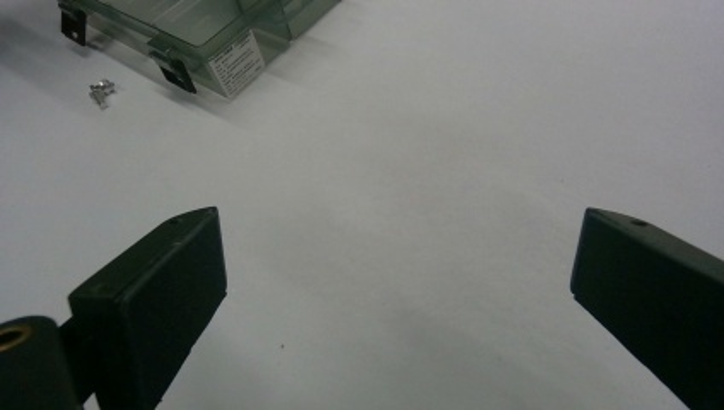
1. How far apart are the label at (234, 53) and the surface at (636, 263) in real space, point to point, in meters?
0.222
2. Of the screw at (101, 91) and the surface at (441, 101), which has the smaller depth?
surface at (441, 101)
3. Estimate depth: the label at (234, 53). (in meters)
0.221
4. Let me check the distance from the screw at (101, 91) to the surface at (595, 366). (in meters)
0.330
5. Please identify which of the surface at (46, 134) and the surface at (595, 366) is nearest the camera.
surface at (595, 366)
